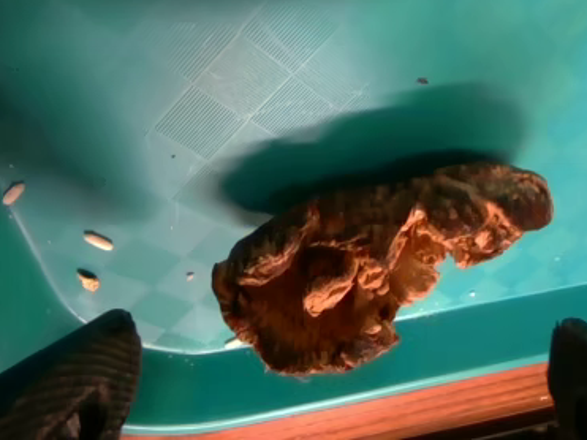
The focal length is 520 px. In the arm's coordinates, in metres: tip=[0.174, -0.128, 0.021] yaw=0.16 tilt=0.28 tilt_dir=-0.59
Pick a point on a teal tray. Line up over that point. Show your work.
Teal tray: at (247, 34)
Where the gripper would land: (342, 338)
Gap right in the image ≈ -0.010 m
Gap up in the image ≈ 0.048 m
Image right, in the arm's axes = (cos(yaw), sin(yaw)) = (cos(0.16), sin(0.16)) = (0.987, 0.159)
Image up, in the arm's axes = (-sin(yaw), cos(yaw)) = (-0.159, 0.987)
Move = gap right × image right + gap up × image up = -0.010 × (0.987, 0.159) + 0.048 × (-0.159, 0.987) = (-0.018, 0.046) m
Goal = tip + move = (0.174, -0.128) + (-0.018, 0.046) = (0.156, -0.082) m
Length of the move = √((-0.018)² + 0.046²) = 0.049 m
Already lined up (within 0.02 m)? 0.049 ≥ 0.02, so no
